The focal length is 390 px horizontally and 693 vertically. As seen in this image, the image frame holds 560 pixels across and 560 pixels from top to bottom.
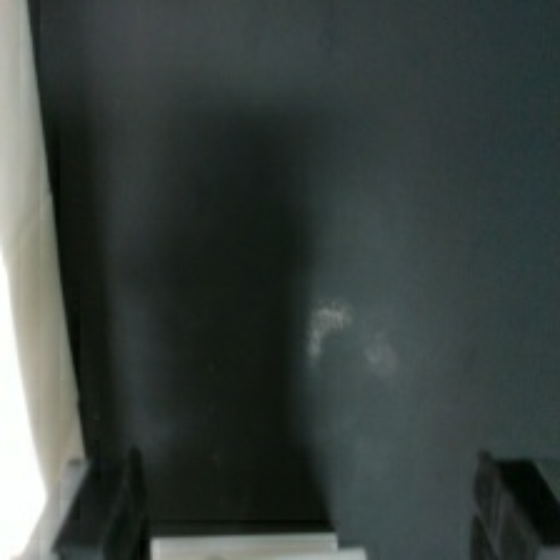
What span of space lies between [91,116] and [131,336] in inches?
1.94

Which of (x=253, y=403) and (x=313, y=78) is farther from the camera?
(x=253, y=403)

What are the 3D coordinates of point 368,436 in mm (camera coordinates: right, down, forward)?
(38, 40, 176)

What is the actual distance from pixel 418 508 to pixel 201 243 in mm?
127

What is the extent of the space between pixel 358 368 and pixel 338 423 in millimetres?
18

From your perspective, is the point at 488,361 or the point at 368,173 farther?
the point at 488,361

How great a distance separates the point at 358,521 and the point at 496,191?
105 millimetres

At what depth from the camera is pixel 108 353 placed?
0.510 ft

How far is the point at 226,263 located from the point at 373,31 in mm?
68

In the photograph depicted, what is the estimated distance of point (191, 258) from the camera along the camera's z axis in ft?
0.48

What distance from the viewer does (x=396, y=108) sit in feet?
0.44

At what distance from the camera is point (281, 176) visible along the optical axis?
139 mm

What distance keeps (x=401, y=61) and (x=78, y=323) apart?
0.13 meters

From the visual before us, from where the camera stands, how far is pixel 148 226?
14.1 centimetres

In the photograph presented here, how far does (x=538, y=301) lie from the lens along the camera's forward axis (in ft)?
0.53

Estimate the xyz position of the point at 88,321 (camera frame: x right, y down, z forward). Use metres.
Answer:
(-0.074, 0.010, 0.151)

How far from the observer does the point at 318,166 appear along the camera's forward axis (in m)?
0.14

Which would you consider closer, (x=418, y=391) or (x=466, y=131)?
(x=466, y=131)

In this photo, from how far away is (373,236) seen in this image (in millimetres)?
148

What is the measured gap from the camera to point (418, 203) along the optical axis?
0.14 meters

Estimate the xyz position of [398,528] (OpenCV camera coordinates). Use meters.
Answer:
(0.056, 0.070, 0.194)
